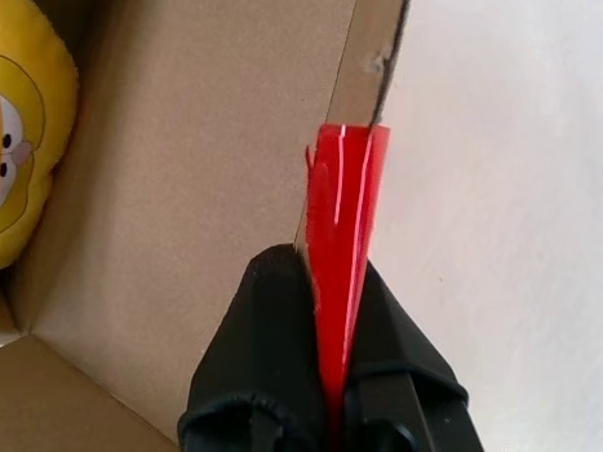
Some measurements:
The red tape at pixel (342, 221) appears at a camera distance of 2.5in.
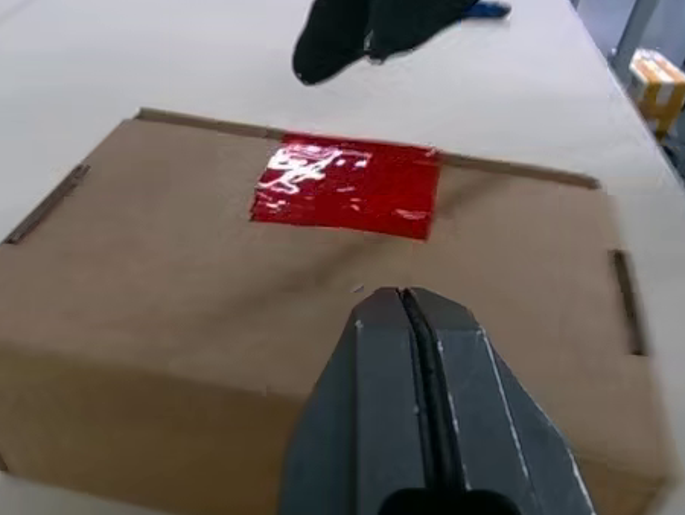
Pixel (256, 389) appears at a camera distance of 4.3in.
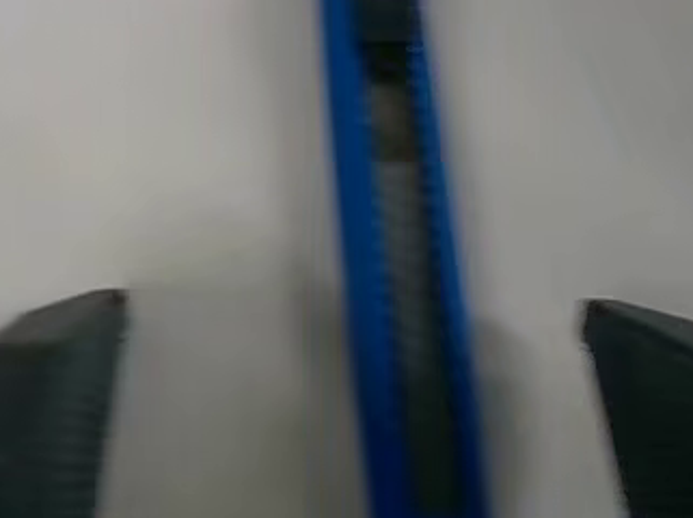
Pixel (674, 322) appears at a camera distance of 3.5in.
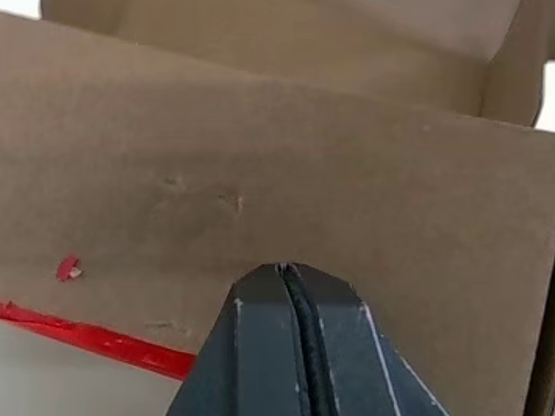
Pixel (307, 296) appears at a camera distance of 3.1in.
